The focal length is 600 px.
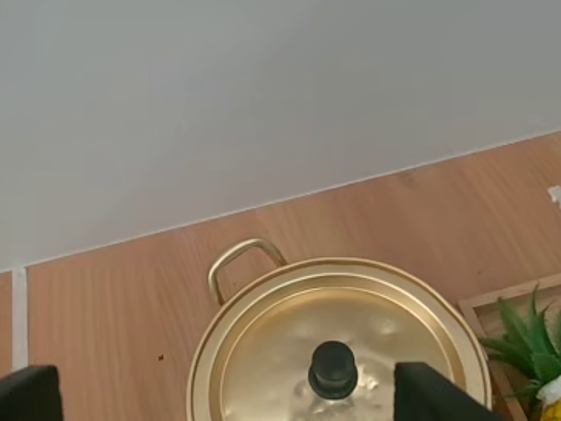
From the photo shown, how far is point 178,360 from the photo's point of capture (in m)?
0.43

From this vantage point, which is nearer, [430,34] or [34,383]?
[34,383]

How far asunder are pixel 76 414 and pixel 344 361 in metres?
0.21

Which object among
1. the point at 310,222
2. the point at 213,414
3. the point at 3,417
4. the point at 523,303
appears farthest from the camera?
the point at 310,222

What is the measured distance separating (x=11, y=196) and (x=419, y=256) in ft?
1.02

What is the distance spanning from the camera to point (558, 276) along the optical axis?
0.42 m

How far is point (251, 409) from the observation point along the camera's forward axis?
0.33 metres

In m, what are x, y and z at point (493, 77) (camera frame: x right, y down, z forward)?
(0.167, -0.104, 0.472)

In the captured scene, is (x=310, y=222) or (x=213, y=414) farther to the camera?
(x=310, y=222)

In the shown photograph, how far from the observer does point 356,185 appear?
0.52 meters

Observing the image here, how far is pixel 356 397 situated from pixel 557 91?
0.33 metres

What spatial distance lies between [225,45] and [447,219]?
230 millimetres

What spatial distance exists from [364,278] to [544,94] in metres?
0.25

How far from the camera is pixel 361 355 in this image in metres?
0.34

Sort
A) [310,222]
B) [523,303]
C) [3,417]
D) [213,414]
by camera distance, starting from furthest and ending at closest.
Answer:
[310,222] → [523,303] → [213,414] → [3,417]

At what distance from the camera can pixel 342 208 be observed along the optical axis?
0.51m

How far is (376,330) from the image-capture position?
35.6 centimetres

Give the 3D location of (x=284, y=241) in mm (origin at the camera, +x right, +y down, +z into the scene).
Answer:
(3, 26, 494)

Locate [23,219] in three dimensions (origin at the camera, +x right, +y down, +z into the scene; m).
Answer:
(-0.198, 0.007, 0.464)

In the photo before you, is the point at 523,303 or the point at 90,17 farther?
the point at 523,303

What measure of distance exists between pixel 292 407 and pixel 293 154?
0.22m

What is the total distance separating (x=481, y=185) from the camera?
0.51m

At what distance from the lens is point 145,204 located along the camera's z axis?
48.5cm
